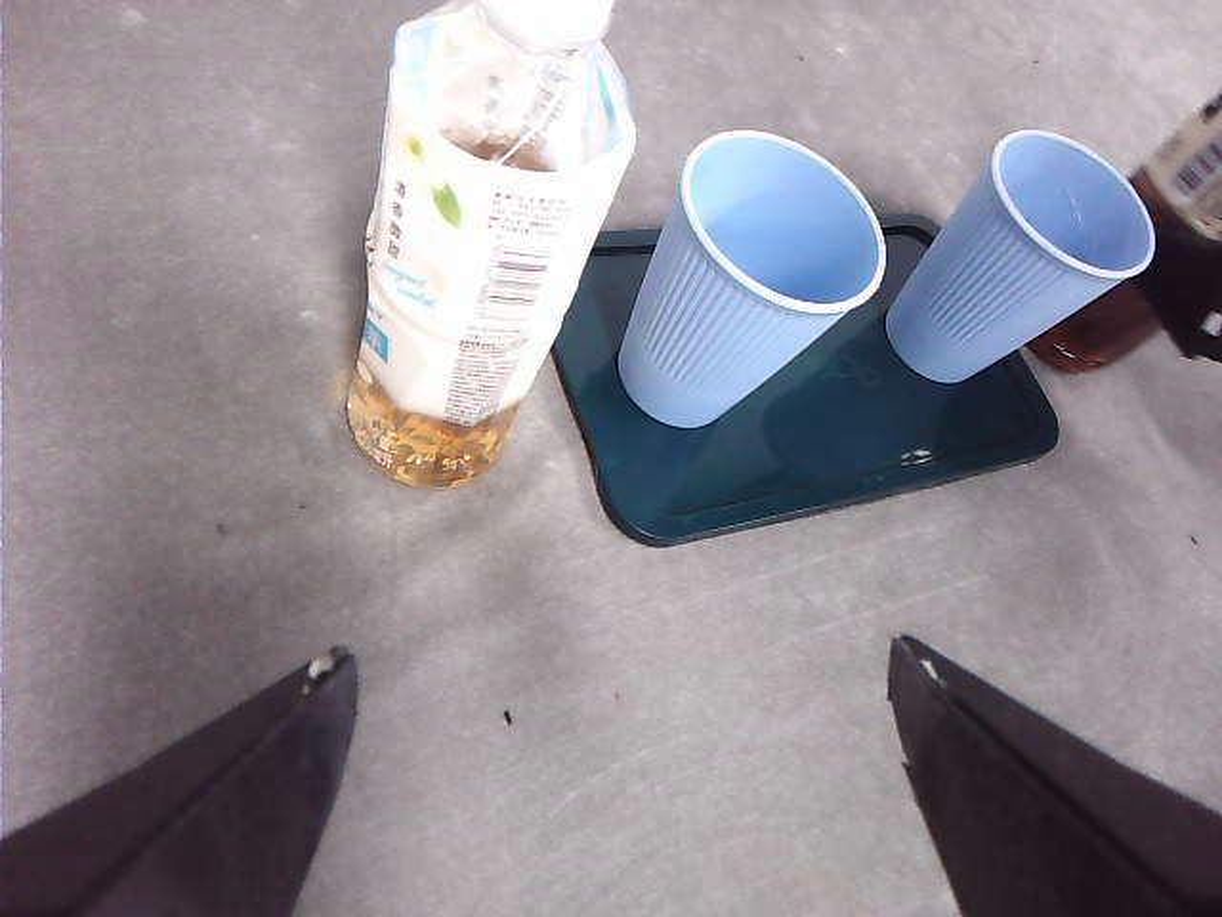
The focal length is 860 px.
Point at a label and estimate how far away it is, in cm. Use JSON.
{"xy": [478, 243], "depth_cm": 21.9}
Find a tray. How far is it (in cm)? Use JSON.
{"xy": [846, 428], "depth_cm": 41.4}
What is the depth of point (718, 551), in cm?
36.7
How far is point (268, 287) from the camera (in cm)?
35.7
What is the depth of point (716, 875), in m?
0.31
